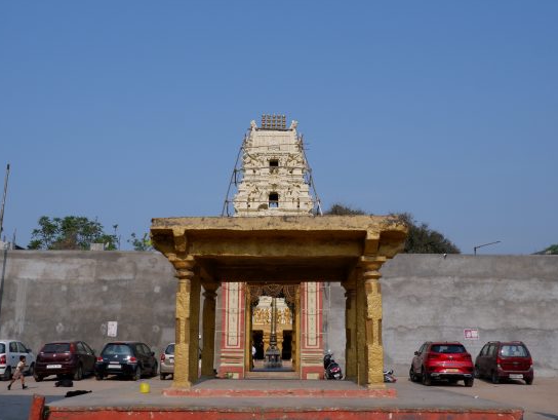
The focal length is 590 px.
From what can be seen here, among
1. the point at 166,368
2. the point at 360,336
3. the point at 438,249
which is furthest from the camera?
the point at 438,249

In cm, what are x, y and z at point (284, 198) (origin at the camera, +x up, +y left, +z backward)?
(48, -24, -2572)

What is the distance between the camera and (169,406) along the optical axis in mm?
8126

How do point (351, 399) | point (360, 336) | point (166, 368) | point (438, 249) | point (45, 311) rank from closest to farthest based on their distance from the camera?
point (351, 399)
point (360, 336)
point (166, 368)
point (45, 311)
point (438, 249)

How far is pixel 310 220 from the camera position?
9831 mm

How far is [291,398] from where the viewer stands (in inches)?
363

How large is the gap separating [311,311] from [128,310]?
28.5 feet

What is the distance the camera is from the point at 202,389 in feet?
31.6

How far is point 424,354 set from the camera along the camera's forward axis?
21199 mm

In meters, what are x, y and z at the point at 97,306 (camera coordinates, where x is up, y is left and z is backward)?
(-4.29, 8.06, -25.95)

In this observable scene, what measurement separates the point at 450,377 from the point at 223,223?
13341 millimetres

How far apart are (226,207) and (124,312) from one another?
22.1ft

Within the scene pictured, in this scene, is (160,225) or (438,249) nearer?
(160,225)

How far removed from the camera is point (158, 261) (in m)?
26.4

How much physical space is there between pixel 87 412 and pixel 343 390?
13.2 ft

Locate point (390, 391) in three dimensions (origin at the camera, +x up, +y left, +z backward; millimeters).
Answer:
(-3047, -1866, -9808)

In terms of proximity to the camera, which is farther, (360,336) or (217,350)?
(217,350)

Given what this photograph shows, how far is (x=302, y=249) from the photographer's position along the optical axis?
10356 mm

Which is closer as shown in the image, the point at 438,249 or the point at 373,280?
the point at 373,280

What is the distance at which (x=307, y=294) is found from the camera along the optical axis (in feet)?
75.0

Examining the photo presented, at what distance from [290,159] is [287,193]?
1.76 metres

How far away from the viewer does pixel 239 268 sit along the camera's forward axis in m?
13.0

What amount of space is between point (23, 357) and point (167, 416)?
13324 millimetres
